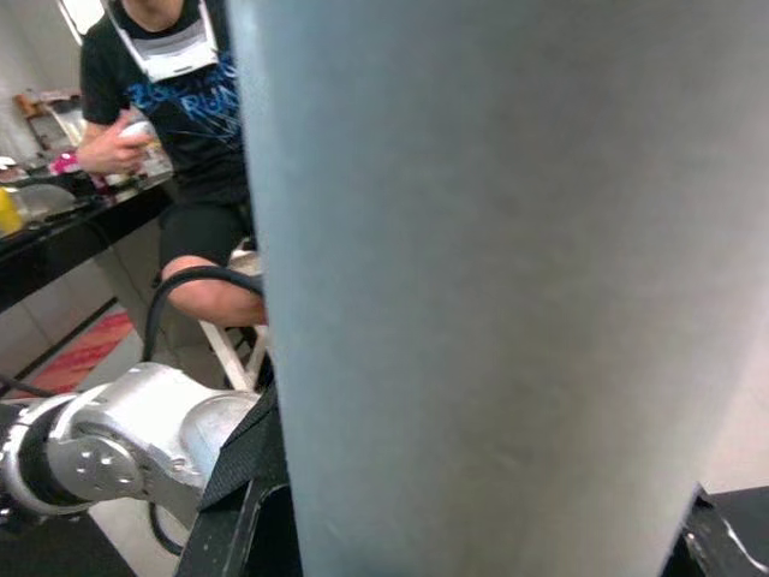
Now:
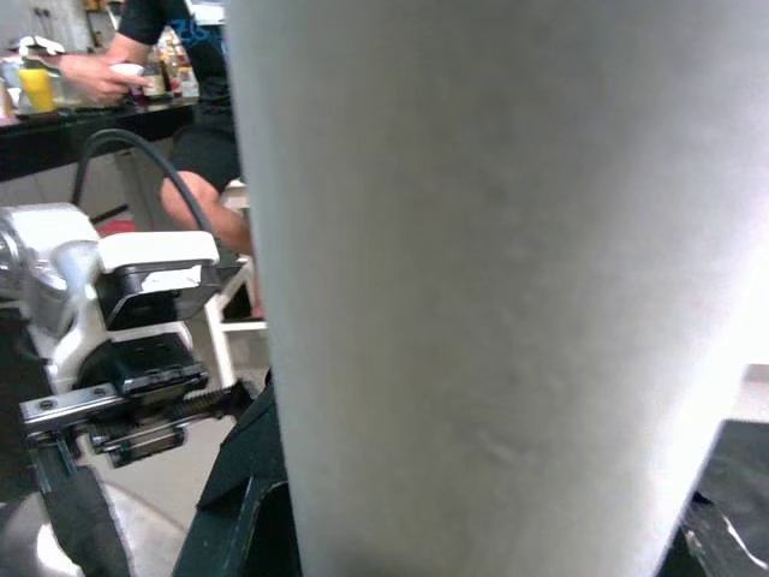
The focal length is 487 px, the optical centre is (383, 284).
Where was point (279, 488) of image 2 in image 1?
on the gripper
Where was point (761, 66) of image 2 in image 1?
out of view
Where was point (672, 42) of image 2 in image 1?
out of view
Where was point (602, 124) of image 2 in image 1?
out of view
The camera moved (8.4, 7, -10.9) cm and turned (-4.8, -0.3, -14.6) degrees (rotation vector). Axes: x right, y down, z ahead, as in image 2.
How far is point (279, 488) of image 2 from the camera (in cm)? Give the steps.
Same point in image 1: it moves with the camera, so can't triangulate
Depth ≈ 6.5 cm
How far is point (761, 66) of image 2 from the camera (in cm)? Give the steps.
Same point in image 1: out of view, so can't triangulate
Depth ≈ 3.7 cm
